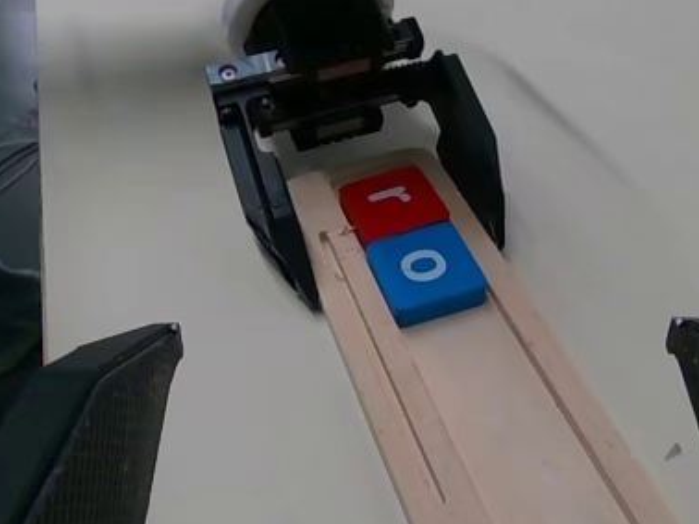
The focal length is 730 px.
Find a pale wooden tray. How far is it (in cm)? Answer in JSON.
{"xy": [535, 513], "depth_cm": 19.0}
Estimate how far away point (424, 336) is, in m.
0.229
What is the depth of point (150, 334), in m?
0.095
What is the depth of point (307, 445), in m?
0.209
